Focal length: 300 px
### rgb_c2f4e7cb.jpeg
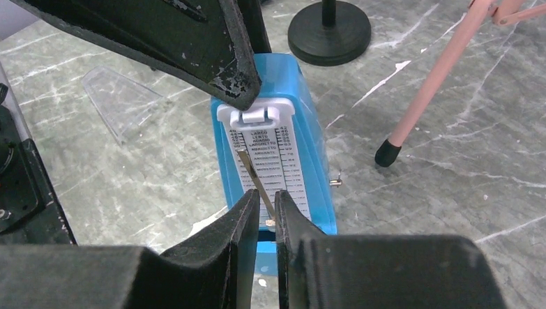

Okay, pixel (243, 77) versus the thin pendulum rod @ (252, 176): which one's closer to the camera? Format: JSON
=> {"answer": "pixel (243, 77)"}
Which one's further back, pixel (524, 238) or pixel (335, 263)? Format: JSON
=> {"answer": "pixel (524, 238)"}
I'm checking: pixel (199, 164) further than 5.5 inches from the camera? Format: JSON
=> {"answer": true}
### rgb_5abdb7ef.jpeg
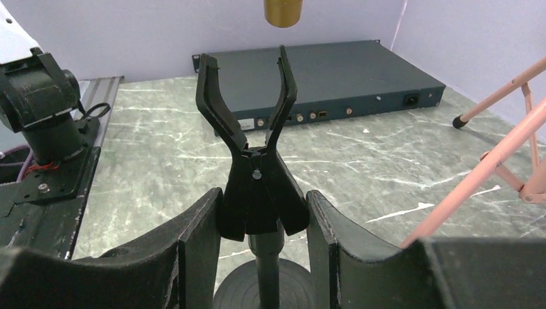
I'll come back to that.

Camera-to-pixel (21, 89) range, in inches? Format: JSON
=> {"answer_in": 13.9}
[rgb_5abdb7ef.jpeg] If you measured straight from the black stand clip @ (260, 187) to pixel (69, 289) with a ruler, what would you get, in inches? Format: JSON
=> {"answer_in": 3.3}
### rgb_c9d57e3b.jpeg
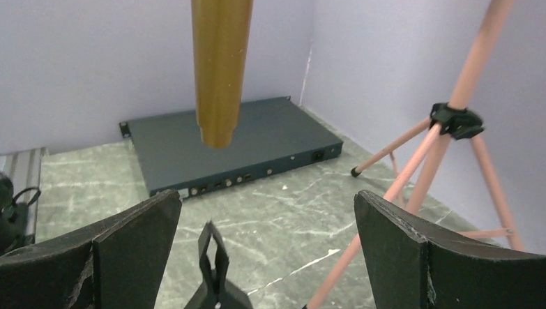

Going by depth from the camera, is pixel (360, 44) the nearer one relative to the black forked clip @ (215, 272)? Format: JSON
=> {"answer": false}
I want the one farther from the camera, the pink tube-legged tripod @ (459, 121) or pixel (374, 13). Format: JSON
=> {"answer": "pixel (374, 13)"}
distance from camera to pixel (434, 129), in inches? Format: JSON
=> {"answer_in": 14.0}
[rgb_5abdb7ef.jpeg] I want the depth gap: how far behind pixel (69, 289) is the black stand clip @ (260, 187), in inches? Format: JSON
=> {"answer_in": 3.2}
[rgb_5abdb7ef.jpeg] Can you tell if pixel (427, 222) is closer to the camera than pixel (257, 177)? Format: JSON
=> {"answer": false}
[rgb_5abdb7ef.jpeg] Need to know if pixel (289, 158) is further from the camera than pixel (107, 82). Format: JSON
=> {"answer": false}
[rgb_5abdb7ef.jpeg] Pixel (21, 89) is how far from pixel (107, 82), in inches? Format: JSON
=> {"answer_in": 13.8}
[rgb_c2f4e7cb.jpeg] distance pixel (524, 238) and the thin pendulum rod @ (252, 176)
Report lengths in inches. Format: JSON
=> {"answer_in": 10.4}
